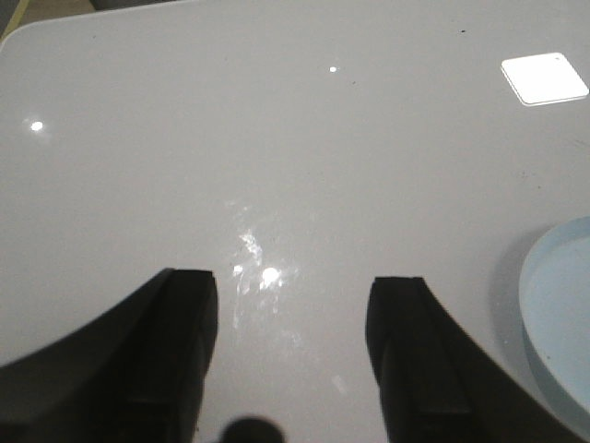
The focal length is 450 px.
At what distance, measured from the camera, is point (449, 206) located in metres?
0.414

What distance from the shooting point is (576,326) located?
0.336m

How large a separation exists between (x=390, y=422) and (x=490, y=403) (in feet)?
0.083

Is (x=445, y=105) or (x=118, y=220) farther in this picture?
(x=445, y=105)

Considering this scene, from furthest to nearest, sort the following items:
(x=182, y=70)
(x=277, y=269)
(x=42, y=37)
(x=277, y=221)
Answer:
(x=42, y=37) > (x=182, y=70) > (x=277, y=221) > (x=277, y=269)

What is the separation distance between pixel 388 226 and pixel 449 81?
0.215m

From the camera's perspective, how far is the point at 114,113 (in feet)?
1.787

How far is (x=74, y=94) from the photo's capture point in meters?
0.575

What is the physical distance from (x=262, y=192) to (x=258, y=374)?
17.5 cm

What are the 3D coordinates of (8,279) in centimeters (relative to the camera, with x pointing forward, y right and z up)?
(41.2, -26.0, -7.1)

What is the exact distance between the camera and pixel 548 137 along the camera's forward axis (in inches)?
17.76

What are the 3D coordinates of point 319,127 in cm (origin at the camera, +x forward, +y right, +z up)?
(49.4, 2.6, 8.0)

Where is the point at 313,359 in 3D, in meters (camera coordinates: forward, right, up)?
(0.341, 0.014, -0.119)

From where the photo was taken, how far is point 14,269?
41.9 cm

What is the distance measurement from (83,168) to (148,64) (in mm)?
184

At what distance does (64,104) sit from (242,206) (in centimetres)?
29.5

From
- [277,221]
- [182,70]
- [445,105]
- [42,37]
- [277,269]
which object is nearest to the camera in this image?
[277,269]

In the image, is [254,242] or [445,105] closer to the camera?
[254,242]

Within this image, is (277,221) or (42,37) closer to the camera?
(277,221)

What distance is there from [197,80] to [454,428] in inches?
21.67

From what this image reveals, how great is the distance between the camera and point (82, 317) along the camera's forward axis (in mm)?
382

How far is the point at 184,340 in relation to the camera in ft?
0.295

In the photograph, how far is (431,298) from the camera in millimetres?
105
